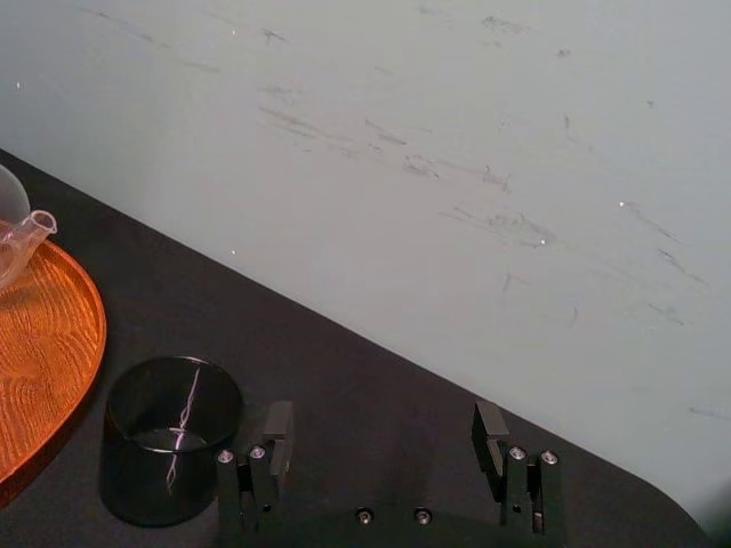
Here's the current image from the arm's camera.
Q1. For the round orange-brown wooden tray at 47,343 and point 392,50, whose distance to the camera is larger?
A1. point 392,50

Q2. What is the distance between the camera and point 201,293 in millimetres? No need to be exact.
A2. 409

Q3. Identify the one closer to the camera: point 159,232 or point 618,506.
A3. point 618,506

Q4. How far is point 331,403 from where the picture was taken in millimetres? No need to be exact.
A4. 346

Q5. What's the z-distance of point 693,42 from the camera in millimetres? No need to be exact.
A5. 286

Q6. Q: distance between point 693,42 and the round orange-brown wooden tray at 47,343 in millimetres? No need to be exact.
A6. 463

